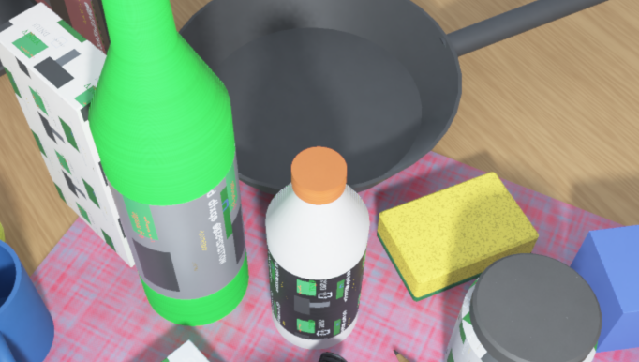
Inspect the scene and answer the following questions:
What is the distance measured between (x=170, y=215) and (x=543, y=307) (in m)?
0.22

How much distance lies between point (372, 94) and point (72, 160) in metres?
0.27

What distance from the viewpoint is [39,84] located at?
45.8 centimetres

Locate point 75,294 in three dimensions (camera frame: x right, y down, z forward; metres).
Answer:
(-0.175, 0.081, 0.563)

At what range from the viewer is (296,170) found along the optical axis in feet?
1.40

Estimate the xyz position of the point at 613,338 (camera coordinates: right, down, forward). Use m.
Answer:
(0.194, 0.104, 0.527)

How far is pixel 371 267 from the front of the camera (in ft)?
1.91

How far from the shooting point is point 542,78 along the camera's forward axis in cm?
69.8

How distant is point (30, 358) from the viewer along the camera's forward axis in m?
0.52

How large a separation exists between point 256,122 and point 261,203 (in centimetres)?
7.9

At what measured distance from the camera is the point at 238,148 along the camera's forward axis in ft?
2.10

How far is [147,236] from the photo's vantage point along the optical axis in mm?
460

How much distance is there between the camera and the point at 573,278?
465mm

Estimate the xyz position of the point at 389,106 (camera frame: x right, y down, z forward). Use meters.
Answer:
(0.059, -0.063, 0.668)

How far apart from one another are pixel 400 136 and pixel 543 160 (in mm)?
117

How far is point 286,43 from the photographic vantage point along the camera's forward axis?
0.71 metres
